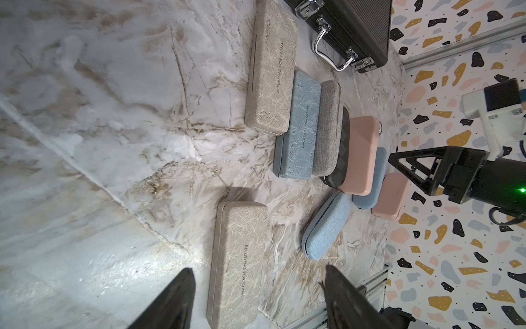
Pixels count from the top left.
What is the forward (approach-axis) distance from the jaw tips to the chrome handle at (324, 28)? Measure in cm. ~34.0 cm.
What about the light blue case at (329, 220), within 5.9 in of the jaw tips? No.
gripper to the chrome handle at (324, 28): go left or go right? Right.
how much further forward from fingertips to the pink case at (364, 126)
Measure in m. ~0.335 m.
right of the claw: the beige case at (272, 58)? Yes.
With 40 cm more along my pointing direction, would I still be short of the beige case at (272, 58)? No.
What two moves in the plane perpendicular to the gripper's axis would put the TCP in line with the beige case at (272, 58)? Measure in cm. Right 1.9 cm / up 10.3 cm.
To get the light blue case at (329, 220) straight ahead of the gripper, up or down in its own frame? Down.
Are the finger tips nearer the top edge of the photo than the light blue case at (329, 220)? No.
